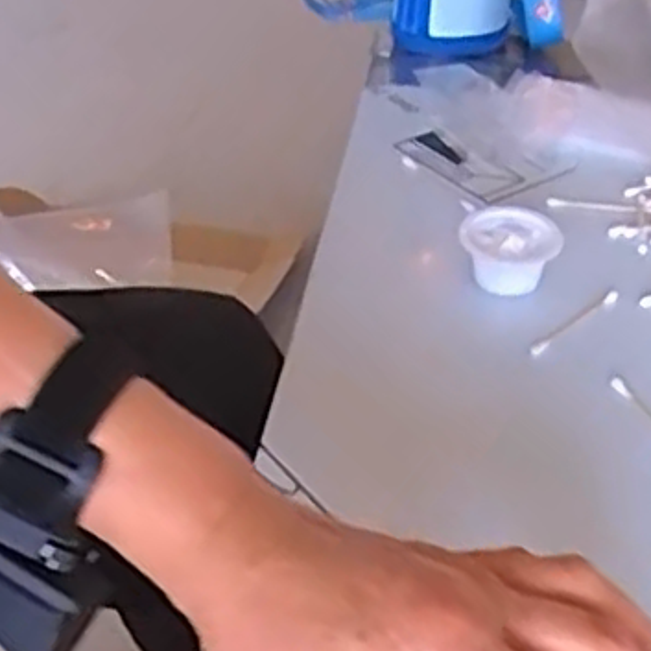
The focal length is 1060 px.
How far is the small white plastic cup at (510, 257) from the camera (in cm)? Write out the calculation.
Edge pixels: (459, 242), (563, 242)
True size ≈ 5.7 cm
Size in pixels = 563 - 459 = 104 px
Depth = focal length * true size / size in pixels = 1060 * 5.7 / 104 = 58.1 cm
